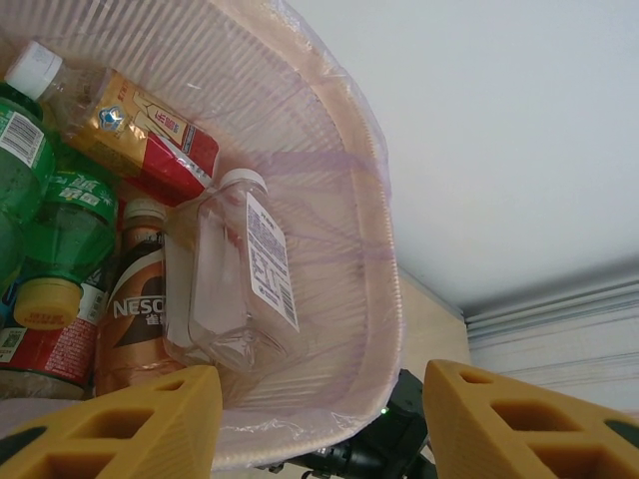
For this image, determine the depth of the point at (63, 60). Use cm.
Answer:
roughly 22.9cm
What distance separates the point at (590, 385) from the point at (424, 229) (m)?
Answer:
roughly 0.466m
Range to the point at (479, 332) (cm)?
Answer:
roughly 102.2cm
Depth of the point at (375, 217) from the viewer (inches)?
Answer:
roughly 9.8in
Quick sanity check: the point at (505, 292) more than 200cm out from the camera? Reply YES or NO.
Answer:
NO
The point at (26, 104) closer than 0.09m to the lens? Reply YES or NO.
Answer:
NO
